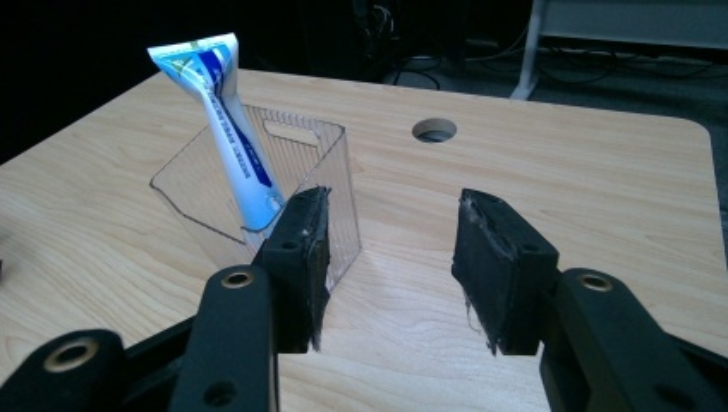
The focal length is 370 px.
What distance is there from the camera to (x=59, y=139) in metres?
0.551

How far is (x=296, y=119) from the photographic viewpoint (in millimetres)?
259

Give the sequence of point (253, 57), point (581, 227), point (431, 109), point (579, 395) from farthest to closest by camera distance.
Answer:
point (253, 57) > point (431, 109) > point (581, 227) > point (579, 395)

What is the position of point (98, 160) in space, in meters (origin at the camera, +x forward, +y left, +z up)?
(0.489, 0.349, 0.060)

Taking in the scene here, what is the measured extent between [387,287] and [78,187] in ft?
1.346

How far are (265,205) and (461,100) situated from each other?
1.000 ft

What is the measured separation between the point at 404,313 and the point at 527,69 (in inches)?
59.12

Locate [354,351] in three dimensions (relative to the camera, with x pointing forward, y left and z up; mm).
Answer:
(253, 6, -99)

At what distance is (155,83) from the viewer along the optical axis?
2.136 ft

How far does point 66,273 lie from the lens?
0.350 metres

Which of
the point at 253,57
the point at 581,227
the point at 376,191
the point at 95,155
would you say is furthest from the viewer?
the point at 253,57

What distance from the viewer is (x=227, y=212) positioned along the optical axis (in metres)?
0.305

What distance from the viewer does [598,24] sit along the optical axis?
4.325 ft

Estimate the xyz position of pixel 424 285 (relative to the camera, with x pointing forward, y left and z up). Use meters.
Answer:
(0.280, -0.046, -0.060)

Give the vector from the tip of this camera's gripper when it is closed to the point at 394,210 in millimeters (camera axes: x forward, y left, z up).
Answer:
(228, -19, 2)

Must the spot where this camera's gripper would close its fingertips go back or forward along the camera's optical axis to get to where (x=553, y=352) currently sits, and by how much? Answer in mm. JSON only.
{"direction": "back", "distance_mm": 41}

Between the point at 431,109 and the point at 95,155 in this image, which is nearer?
the point at 431,109

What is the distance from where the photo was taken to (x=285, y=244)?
0.252 feet

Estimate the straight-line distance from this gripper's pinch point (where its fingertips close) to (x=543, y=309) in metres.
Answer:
0.049

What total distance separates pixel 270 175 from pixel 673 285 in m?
0.285

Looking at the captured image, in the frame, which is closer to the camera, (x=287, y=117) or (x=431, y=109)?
(x=287, y=117)

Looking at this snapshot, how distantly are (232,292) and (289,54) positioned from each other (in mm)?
1390

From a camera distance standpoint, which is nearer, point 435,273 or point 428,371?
point 428,371

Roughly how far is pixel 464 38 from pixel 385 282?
140.6 centimetres

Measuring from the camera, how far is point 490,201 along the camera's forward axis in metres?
0.096

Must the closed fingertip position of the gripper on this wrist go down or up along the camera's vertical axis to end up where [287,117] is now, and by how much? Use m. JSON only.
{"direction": "up", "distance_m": 0.069}

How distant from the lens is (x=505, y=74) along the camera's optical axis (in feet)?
5.611
